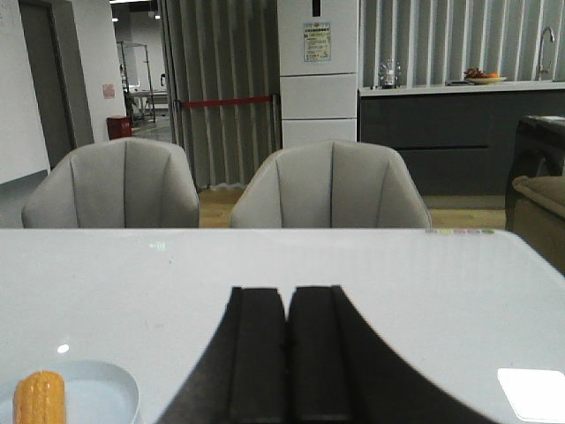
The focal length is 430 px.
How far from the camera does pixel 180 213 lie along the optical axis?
1.203 m

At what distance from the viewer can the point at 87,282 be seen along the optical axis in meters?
0.751

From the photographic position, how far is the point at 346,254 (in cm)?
82.6

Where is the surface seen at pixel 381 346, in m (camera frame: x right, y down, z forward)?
(0.023, 0.032, 0.096)

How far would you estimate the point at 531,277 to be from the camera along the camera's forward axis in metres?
0.714

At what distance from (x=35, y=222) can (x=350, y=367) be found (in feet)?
4.293

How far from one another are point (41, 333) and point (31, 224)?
698 millimetres

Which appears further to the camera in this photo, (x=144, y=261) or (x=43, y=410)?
(x=144, y=261)

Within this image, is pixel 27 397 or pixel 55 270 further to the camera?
pixel 55 270

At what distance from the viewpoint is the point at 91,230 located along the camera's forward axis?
100.9cm

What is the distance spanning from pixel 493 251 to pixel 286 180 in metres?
0.517

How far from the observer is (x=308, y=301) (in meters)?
0.119

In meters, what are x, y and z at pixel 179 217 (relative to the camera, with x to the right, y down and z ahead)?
(-0.277, 0.044, 1.206)

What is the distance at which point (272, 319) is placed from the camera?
10.8 centimetres

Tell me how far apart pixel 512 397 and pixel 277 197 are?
74.8 cm

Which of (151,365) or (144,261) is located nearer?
(151,365)

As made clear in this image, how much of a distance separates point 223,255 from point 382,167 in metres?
0.472

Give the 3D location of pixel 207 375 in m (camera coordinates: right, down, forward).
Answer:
(-0.015, 0.035, 0.089)

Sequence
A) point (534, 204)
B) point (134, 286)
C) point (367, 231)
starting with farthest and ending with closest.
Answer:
point (534, 204)
point (367, 231)
point (134, 286)

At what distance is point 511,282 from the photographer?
2.305ft

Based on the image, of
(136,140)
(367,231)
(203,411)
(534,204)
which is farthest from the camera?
(534,204)

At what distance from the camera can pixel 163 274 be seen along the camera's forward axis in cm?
77.2

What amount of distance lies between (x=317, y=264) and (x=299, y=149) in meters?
0.456
